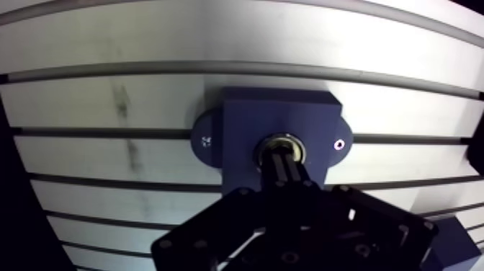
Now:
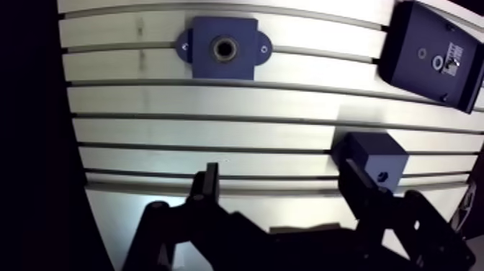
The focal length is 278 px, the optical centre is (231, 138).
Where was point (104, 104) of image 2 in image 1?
[85, 207]
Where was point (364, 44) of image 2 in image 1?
[462, 121]
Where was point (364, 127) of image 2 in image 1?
[433, 216]
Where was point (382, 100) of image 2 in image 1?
[461, 184]
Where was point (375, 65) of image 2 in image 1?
[465, 147]
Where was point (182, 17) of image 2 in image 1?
[199, 87]
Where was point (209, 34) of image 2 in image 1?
[252, 131]
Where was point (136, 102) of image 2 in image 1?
[131, 209]
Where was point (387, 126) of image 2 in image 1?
[457, 209]
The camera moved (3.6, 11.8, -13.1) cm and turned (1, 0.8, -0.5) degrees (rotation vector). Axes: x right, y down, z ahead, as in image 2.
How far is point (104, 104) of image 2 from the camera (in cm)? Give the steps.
In image 1: (85, 207)
Lens distortion: too large to triangulate
Depth ~ 36.3 cm
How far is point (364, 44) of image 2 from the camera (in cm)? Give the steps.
In image 1: (462, 121)
Lens distortion: too large to triangulate
Depth ~ 33.1 cm
